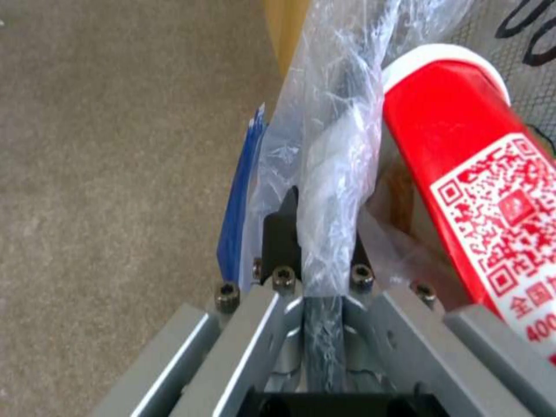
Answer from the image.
> what is distance of point (x=161, y=89) to the camera
50.4 centimetres
> what is distance of the liner seen at (x=330, y=174) to the camera
10.5 centimetres
> what is distance of point (x=154, y=269) to the camera
40.2 centimetres
> what is distance of point (x=189, y=152) to the camera
47.0 centimetres
> what is distance of point (x=237, y=35) to the camera
56.9 centimetres
